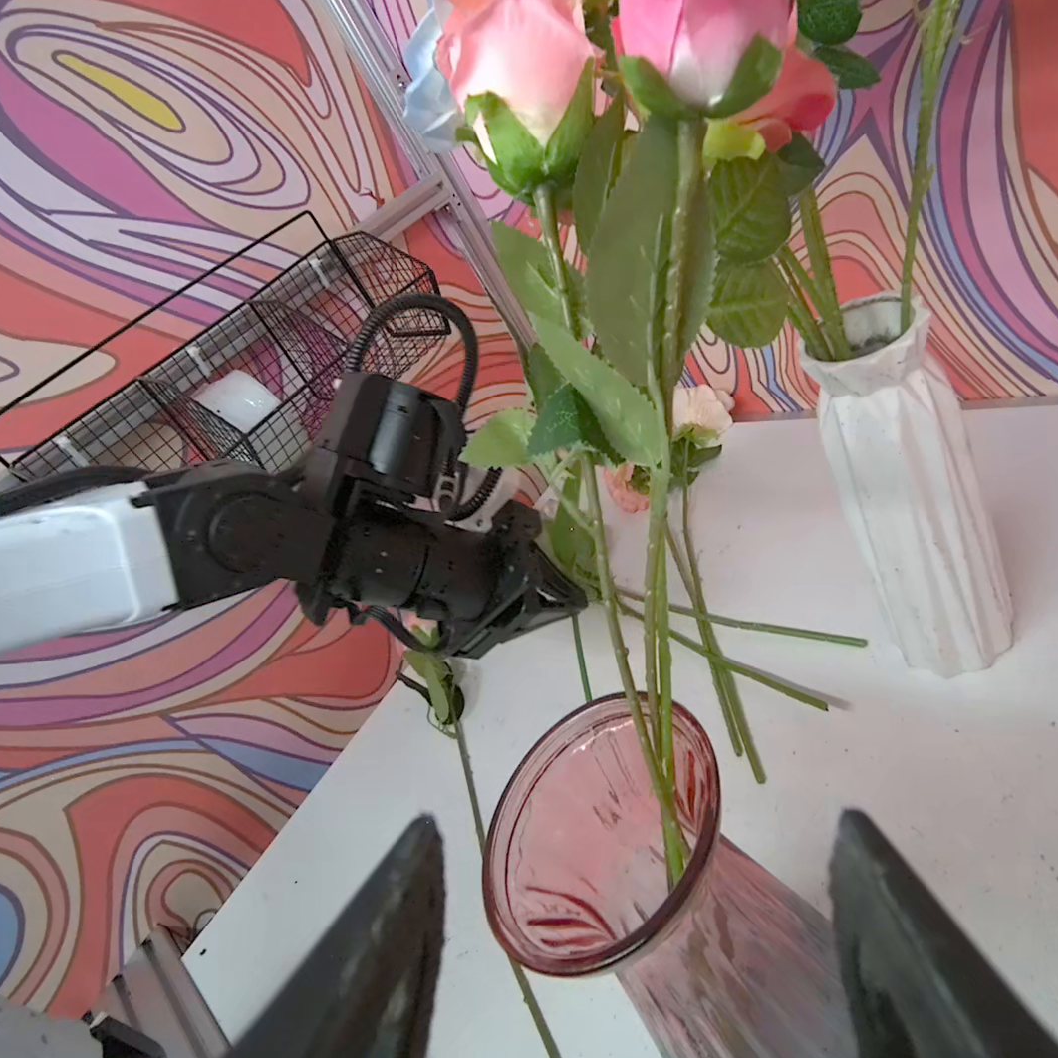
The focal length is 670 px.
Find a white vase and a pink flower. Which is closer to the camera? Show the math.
White vase: pixel (900, 458), depth ≈ 36.3 cm
Pink flower: pixel (521, 48), depth ≈ 22.1 cm
Comparison: 22.1 < 36.3
Closer: pink flower
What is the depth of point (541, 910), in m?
0.248
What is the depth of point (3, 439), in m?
0.569
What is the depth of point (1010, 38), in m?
0.497
